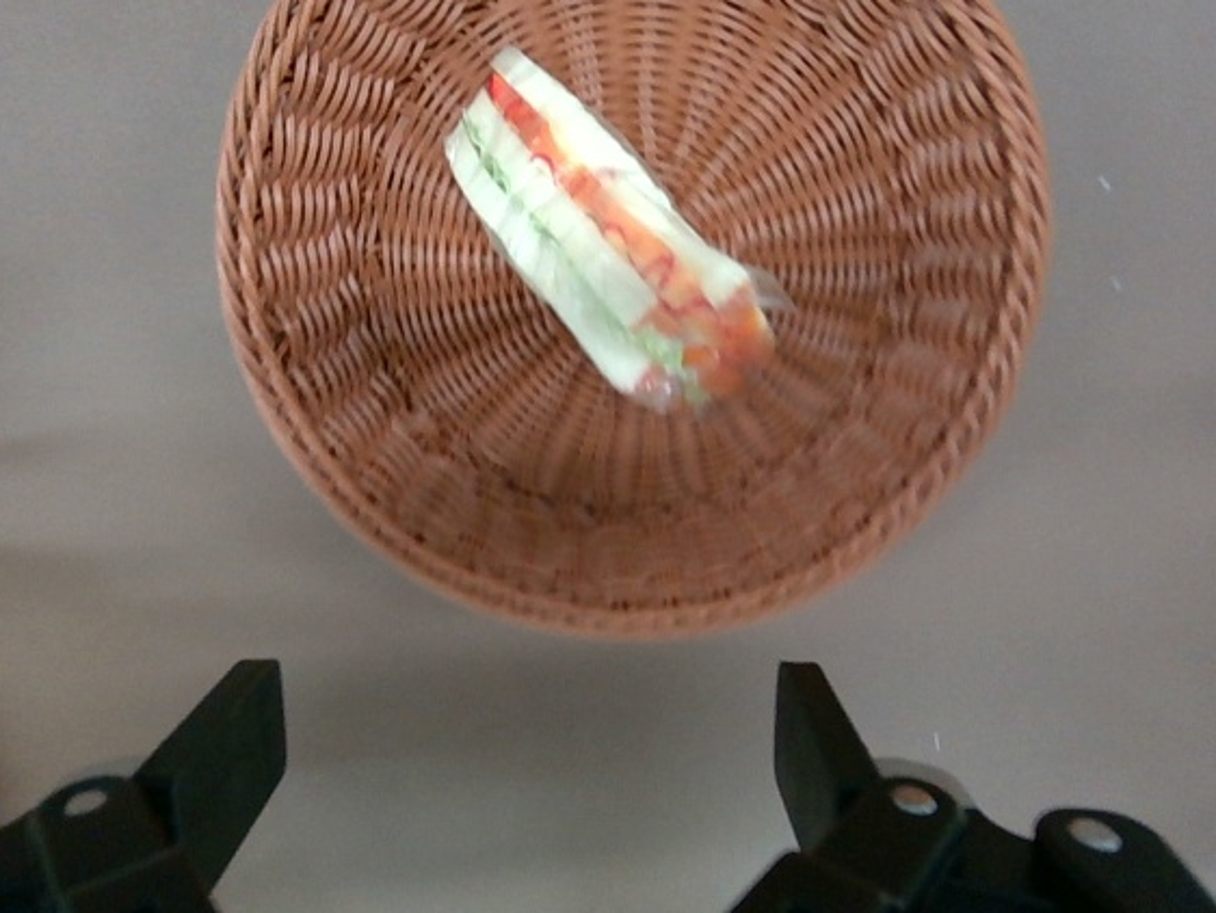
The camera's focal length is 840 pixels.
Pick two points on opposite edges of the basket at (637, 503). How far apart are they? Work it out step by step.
Physical size ≈ 29.3 cm
Opposite edges: (219, 255), (1046, 255)
Size in the image = 1046 - 219 = 827 px
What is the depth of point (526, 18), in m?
0.317
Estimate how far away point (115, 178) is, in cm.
34.4
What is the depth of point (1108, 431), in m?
0.373
